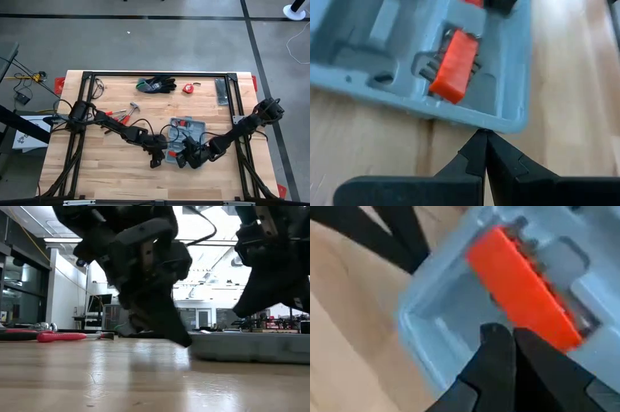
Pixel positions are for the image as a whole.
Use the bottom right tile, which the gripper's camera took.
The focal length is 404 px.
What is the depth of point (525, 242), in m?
0.150
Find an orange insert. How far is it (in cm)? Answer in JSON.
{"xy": [522, 289], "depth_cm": 14.1}
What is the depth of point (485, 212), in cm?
15.0
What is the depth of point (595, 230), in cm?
14.6
